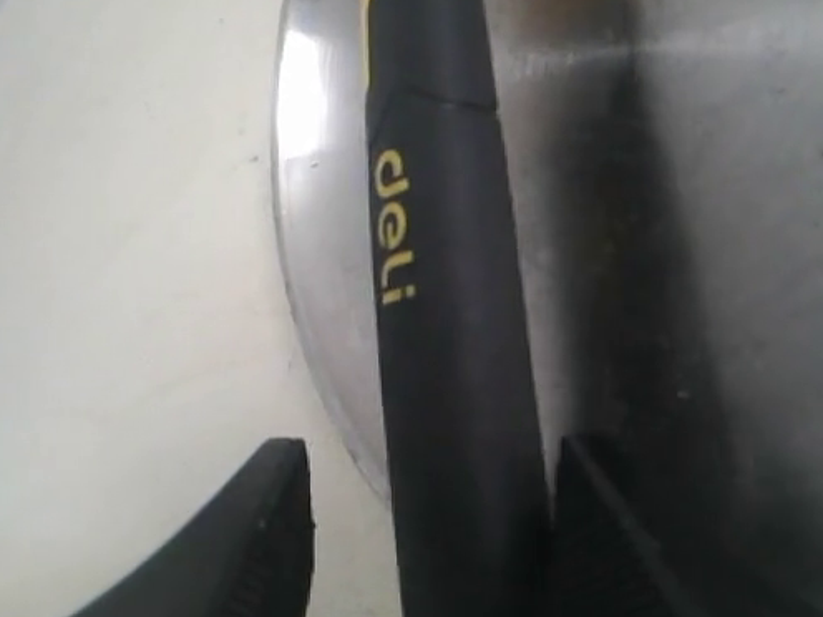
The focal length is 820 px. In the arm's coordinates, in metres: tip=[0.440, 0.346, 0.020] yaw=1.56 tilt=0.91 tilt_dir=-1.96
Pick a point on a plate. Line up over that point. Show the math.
Plate: pixel (725, 234)
Where the gripper would land: (436, 499)
Offset right in the image ≈ 0.022 m
Offset up in the image ≈ 0.039 m
Image right, in the arm's axes = (cos(yaw), sin(yaw)) = (cos(1.56), sin(1.56)) = (0.011, 1.000)
Image up, in the arm's axes = (-sin(yaw), cos(yaw)) = (-1.000, 0.011)
Move = offset right × image right + offset up × image up = 0.022 × (0.011, 1.000) + 0.039 × (-1.000, 0.011) = (-0.039, 0.022) m
Goal = tip + move = (0.440, 0.346) + (-0.039, 0.022) = (0.401, 0.368) m
Distance to move = √((-0.039)² + 0.022²) = 0.045 m
Lined up before the move (within 0.02 m)? 0.045 ≥ 0.02, so no
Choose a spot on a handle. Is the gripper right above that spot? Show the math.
Handle: pixel (447, 317)
Where the gripper would land: (436, 499)
Offset right in the image ≈ 0.002 m
Offset up in the image ≈ 0.027 m
Image right, in the arm's axes = (cos(yaw), sin(yaw)) = (cos(1.56), sin(1.56)) = (0.011, 1.000)
Image up, in the arm's axes = (-sin(yaw), cos(yaw)) = (-1.000, 0.011)
Move = offset right × image right + offset up × image up = 0.002 × (0.011, 1.000) + 0.027 × (-1.000, 0.011) = (-0.027, 0.002) m
Goal = tip + move = (0.440, 0.346) + (-0.027, 0.002) = (0.413, 0.348) m
Distance to move = √((-0.027)² + 0.002²) = 0.027 m
Lined up (within 0.02 m)? 0.027 ≥ 0.02, so no
